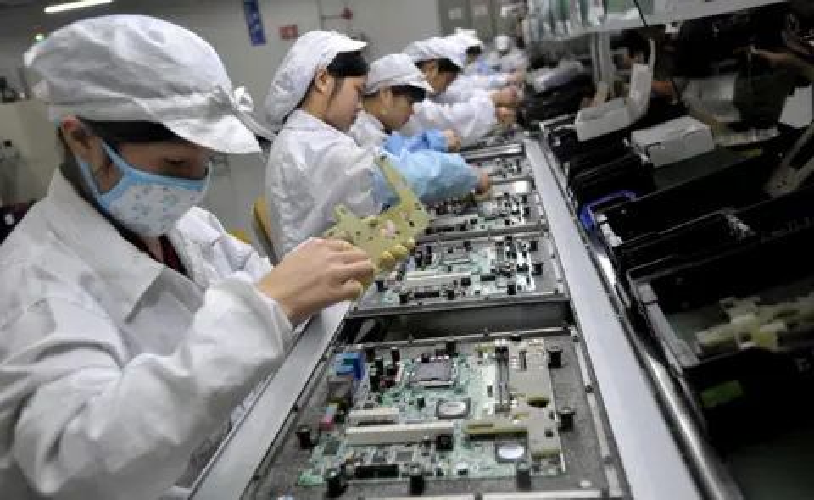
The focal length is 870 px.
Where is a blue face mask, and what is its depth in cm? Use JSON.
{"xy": [146, 197], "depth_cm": 95.3}
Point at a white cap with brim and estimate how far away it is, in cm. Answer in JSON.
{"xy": [144, 80], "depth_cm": 87.9}
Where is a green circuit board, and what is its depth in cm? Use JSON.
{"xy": [465, 424], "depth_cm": 91.6}
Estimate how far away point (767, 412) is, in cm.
82.7
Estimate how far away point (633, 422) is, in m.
0.90
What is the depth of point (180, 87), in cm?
89.1
